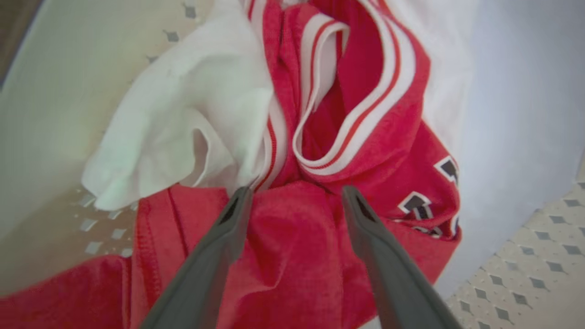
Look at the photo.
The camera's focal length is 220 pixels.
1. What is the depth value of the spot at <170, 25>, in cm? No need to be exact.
Close to 10 cm.
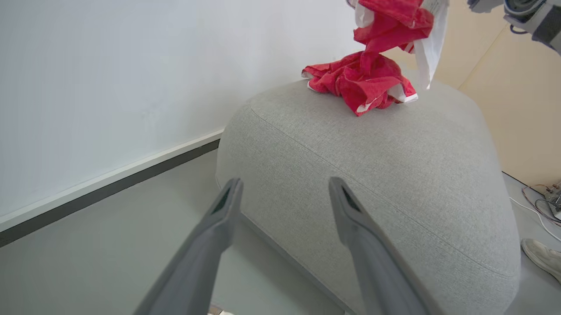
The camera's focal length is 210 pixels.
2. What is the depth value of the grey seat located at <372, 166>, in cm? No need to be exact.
Close to 33 cm.
